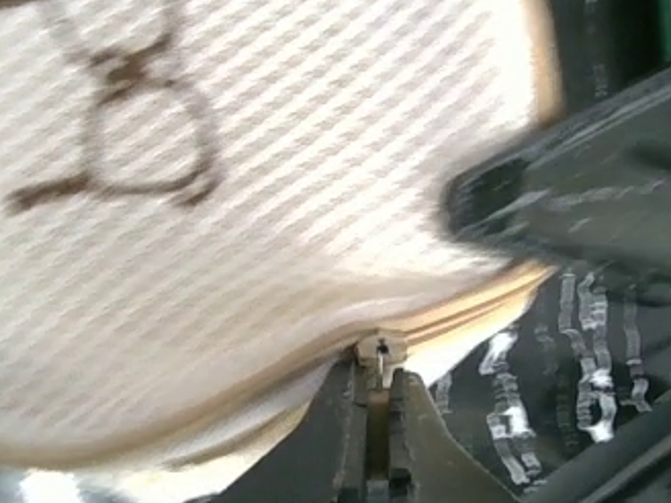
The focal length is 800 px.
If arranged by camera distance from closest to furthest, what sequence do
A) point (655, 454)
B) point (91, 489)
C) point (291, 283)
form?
point (291, 283) → point (91, 489) → point (655, 454)

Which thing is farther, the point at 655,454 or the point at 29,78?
the point at 655,454

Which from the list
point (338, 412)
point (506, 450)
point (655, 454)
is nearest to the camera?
point (338, 412)

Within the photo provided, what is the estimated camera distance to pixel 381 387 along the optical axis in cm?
13.1

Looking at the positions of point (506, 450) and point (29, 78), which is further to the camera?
point (506, 450)

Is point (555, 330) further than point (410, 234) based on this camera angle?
Yes

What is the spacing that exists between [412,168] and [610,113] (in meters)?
0.038

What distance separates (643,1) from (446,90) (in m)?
0.310

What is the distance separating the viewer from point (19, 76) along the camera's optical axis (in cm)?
15.3

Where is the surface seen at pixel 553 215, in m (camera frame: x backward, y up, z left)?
(-0.146, 0.007, -0.041)

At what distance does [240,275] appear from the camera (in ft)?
0.497

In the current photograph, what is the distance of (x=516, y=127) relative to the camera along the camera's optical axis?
0.150 metres

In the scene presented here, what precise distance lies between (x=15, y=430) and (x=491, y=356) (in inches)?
9.62

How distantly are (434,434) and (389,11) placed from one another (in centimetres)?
8.3

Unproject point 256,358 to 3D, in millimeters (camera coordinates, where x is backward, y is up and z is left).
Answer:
(-148, -20, 14)

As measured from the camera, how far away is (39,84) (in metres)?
0.153

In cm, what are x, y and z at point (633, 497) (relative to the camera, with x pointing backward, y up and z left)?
(-42.5, -13.7, -16.5)

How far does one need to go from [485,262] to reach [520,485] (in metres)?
0.069

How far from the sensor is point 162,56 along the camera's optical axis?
155 mm

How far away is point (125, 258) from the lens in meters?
0.154

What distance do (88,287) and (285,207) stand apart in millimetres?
40

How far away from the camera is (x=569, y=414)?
0.392 meters

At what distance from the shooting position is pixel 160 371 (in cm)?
15.1
